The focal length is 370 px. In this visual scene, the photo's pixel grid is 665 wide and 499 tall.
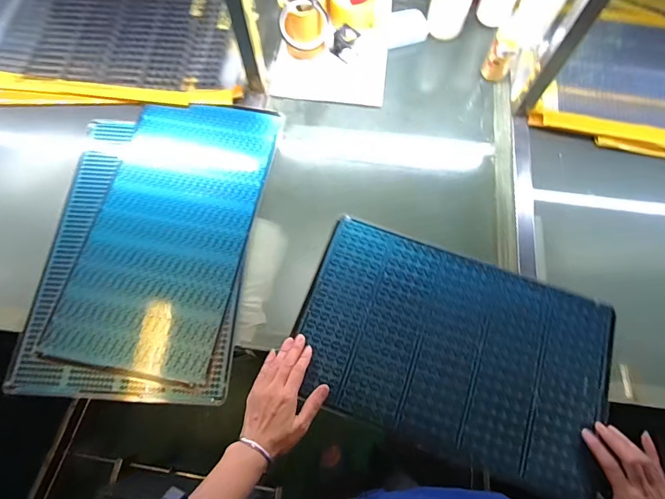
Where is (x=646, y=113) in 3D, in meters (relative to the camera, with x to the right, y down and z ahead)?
(0.648, -0.281, 0.753)

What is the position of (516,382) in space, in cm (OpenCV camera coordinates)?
(27.7, 20.0, 55.0)

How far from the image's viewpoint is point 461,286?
59.9 centimetres

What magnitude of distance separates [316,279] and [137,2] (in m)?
0.732

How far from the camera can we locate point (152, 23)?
0.795m

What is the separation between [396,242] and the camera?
0.623 meters

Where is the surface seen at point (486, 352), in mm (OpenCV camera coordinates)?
(236, 159, 564)

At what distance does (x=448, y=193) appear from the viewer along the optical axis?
2.105ft

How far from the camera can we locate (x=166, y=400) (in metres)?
0.539

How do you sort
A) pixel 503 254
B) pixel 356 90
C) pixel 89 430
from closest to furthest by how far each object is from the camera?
pixel 503 254
pixel 356 90
pixel 89 430

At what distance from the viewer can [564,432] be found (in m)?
0.524

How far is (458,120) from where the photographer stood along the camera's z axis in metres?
0.726

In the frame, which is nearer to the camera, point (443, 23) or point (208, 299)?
point (208, 299)

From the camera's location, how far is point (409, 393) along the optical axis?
1.783ft

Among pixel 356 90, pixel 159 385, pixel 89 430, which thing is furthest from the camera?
pixel 89 430

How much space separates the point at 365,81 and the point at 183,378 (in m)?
0.632

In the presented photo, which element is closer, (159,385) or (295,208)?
(159,385)

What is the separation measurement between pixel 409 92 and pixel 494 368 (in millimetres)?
545

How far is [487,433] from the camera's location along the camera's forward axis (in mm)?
522

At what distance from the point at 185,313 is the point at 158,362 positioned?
78 millimetres

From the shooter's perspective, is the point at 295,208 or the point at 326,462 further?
the point at 326,462

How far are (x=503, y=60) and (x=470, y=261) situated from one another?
0.406 m

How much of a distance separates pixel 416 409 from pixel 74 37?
3.183 feet
